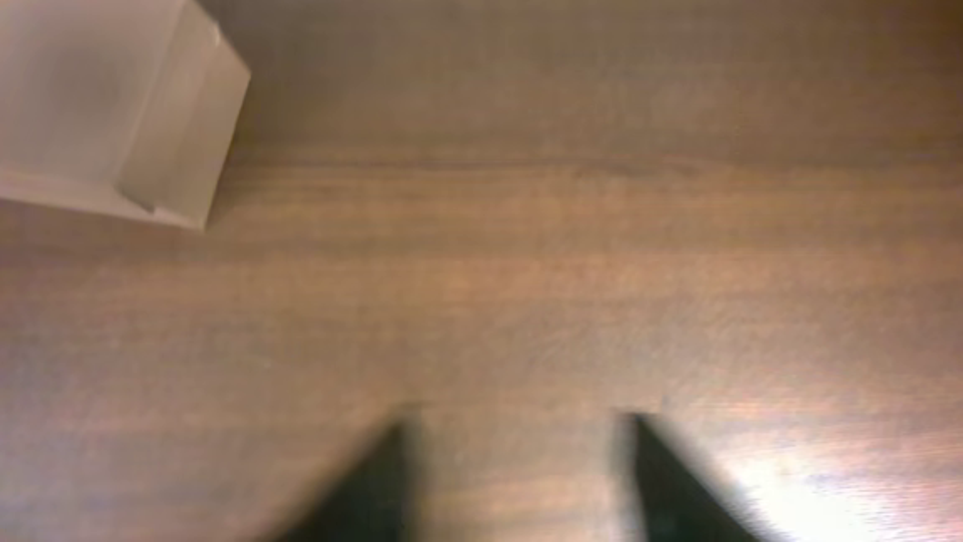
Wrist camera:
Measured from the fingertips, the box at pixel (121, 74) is 13.9 in away.
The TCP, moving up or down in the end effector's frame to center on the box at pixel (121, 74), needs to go 1.1 in up.
